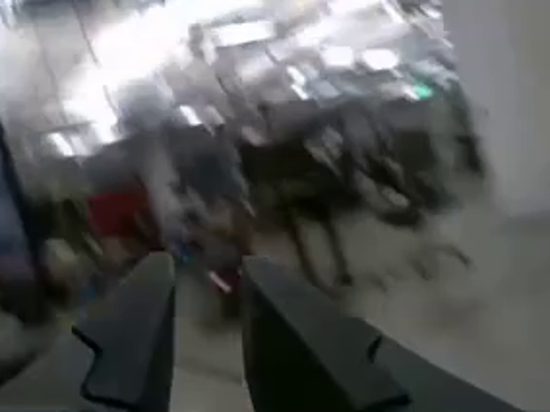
[request] Work out how far the spot at pixel (297, 2) is from the camera's viewpoint. Report lengths in feet.
[reply] Estimated at 16.8 feet.
[request] what depth is the spot at pixel (456, 269) at
Report lengths in feet.
[reply] Depth: 16.7 feet.
[request] Tell me how far into the scene the spot at pixel (186, 198) sits, measured from the camera. Report lengths in feet.
[reply] Somewhere near 16.9 feet.
